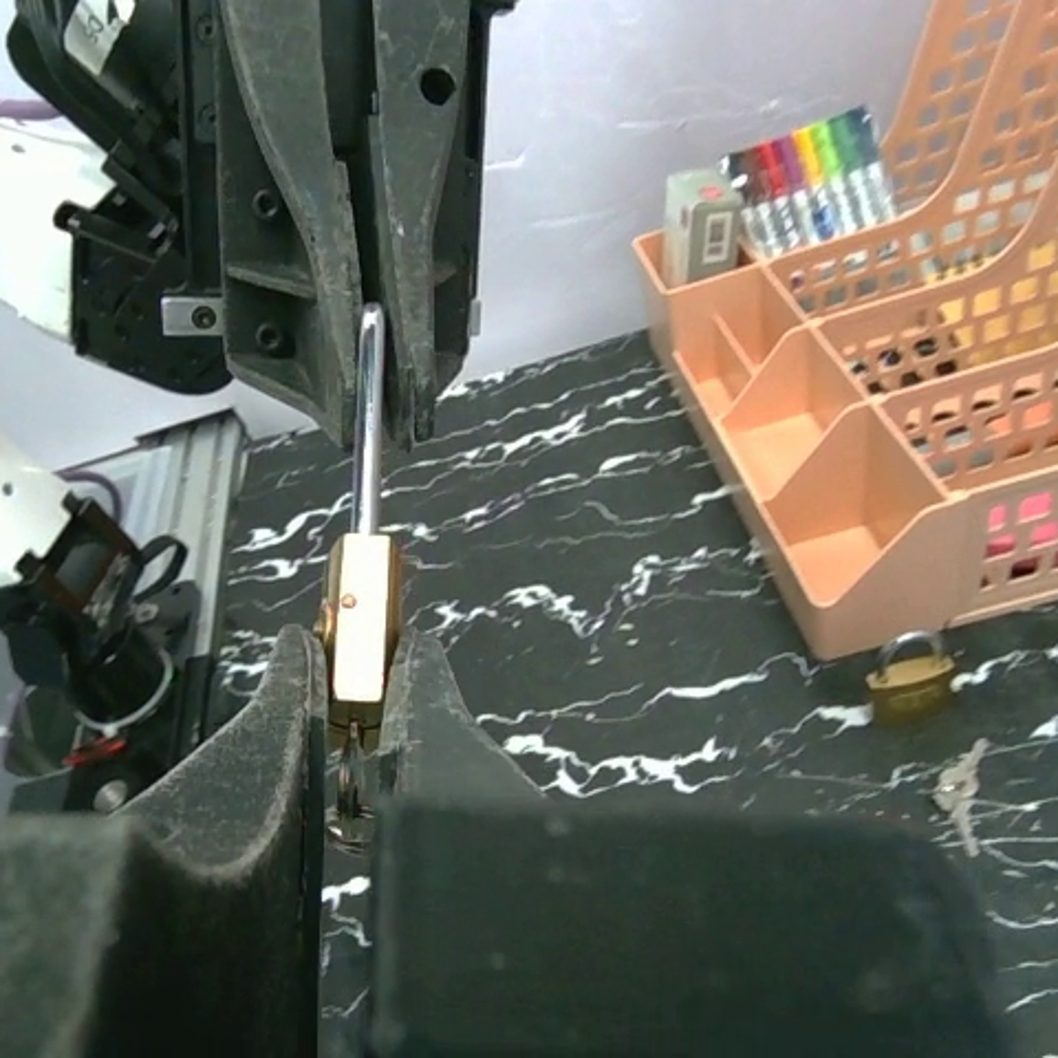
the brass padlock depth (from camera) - 43.0 centimeters
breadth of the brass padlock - 3.9 centimeters
